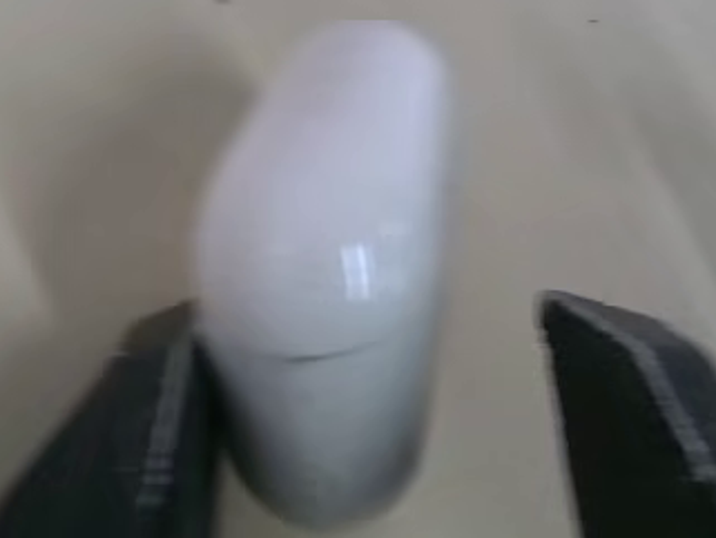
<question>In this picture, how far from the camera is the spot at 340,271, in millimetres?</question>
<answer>77 millimetres</answer>
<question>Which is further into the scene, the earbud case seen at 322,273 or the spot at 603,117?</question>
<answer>the spot at 603,117</answer>
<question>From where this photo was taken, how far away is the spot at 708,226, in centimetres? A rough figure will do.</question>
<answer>23 centimetres</answer>
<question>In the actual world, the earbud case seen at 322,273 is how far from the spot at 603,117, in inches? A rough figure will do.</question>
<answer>6 inches</answer>
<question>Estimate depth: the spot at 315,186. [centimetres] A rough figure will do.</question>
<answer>8 centimetres</answer>
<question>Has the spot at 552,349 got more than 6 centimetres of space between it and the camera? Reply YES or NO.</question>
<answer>YES</answer>
